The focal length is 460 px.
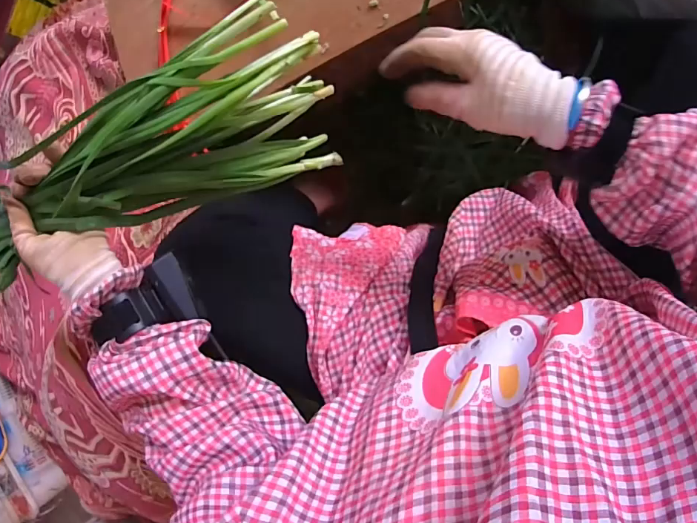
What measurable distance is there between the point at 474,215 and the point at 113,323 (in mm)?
405

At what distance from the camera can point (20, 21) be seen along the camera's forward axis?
3.083 feet

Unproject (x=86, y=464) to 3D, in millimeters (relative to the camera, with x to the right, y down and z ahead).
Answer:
(-436, 357, 628)

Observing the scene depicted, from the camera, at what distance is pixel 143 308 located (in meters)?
0.365

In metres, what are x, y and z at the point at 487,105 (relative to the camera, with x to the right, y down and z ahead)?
(0.100, -0.109, 0.299)

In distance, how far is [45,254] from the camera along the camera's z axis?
1.130ft

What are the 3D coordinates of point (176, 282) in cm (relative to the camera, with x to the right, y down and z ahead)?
(-14.8, 1.9, 37.3)

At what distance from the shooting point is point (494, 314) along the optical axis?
0.378m

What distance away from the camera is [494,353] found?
12.02 inches

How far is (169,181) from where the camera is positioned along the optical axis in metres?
0.363

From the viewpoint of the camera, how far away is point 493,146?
644 mm

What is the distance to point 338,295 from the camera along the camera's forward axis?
47.5 centimetres

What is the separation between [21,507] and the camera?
929mm
